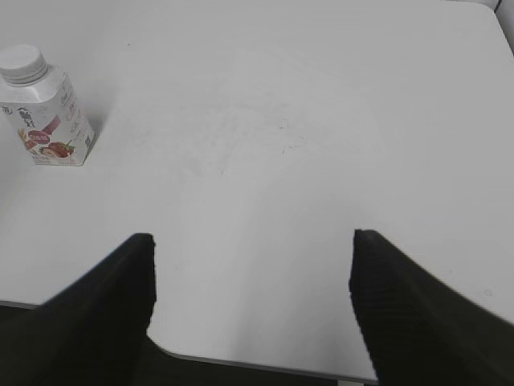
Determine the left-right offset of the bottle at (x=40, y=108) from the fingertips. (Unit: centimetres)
left: 19.7 cm
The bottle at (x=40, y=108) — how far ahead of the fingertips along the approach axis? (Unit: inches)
~10.8 in
